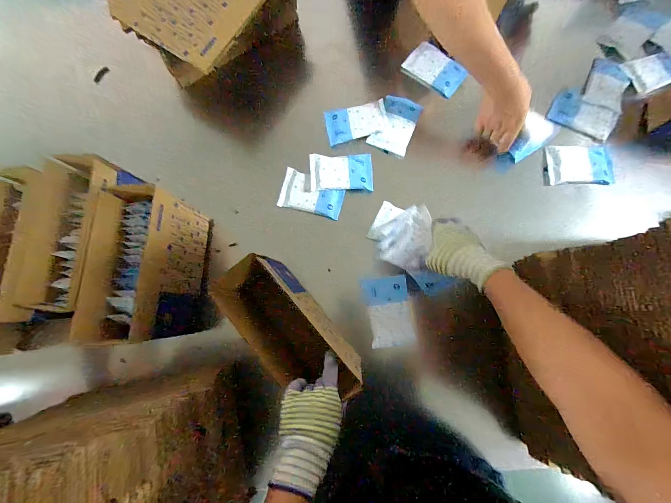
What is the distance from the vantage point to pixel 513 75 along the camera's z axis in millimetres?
559

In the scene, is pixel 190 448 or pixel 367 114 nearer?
pixel 190 448

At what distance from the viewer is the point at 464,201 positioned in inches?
32.83

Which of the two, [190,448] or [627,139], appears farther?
[627,139]

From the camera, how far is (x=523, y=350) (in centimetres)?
35.1

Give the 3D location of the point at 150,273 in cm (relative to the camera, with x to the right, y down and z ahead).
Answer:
(-30.1, 3.6, 48.2)

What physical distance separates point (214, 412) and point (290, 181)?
460 millimetres

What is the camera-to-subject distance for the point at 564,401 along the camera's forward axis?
29.9 cm

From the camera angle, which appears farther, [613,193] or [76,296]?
[613,193]

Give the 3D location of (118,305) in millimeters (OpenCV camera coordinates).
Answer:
(-376, 93, 512)

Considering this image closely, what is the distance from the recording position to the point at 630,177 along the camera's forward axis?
2.632ft

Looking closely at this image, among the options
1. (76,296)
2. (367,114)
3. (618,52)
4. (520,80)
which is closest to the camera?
(76,296)

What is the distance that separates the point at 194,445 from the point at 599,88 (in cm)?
110.4

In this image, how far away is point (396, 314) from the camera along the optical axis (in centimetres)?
61.0

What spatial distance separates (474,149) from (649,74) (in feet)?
1.656

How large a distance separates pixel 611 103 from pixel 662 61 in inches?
9.40

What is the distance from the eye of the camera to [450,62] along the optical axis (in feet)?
2.350

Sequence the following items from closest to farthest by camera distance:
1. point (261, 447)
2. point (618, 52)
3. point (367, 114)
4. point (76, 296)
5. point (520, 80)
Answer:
1. point (261, 447)
2. point (76, 296)
3. point (520, 80)
4. point (367, 114)
5. point (618, 52)

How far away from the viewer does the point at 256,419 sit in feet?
1.421

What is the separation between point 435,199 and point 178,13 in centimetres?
75.3

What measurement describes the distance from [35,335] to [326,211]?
0.708 meters

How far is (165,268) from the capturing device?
1.678 feet

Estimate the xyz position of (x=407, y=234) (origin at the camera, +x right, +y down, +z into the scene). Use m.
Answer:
(0.118, -0.029, 0.485)
